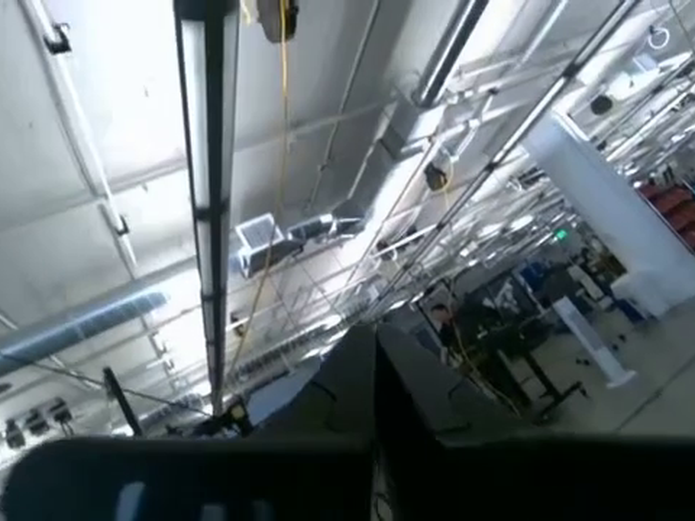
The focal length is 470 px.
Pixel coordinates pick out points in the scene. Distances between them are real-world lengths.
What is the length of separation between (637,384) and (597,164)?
1811 millimetres

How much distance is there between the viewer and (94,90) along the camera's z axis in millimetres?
1543

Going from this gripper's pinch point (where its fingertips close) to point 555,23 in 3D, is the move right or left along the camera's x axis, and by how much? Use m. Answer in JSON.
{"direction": "right", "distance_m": 1.127}

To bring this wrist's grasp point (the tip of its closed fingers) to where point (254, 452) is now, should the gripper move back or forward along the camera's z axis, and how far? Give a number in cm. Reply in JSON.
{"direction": "back", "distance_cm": 7.5}

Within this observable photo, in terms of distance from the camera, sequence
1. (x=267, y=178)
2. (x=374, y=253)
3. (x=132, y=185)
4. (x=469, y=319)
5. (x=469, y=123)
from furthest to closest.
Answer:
1. (x=469, y=319)
2. (x=374, y=253)
3. (x=469, y=123)
4. (x=267, y=178)
5. (x=132, y=185)

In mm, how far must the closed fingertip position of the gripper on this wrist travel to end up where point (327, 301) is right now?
4054

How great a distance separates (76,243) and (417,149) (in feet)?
6.361

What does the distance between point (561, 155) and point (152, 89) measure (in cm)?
251.8

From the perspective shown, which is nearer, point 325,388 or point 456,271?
point 325,388

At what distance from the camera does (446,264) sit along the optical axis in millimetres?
4417

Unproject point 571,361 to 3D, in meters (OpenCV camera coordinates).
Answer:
(1.836, 0.829, 3.936)

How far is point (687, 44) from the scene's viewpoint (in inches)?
131.79

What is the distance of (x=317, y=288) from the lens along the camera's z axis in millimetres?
3880

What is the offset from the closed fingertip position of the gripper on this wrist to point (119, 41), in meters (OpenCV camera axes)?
(-0.728, -0.713, 1.340)

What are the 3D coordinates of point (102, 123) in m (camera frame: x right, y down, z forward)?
(-0.893, -0.497, 1.664)

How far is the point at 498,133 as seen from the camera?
326.1 centimetres

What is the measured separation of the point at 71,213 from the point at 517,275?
11.816 ft

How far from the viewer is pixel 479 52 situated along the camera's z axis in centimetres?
253.9

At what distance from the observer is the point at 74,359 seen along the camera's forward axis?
114.88 inches

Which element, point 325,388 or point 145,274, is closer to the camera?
point 325,388

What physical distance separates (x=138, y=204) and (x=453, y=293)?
10.080ft

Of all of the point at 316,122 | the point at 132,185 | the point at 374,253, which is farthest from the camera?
the point at 374,253

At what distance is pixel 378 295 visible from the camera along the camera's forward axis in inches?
170.60

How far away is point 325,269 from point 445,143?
4.344 feet

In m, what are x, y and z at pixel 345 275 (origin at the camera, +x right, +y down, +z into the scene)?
(-0.023, 0.127, 3.912)

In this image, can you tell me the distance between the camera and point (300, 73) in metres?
2.002
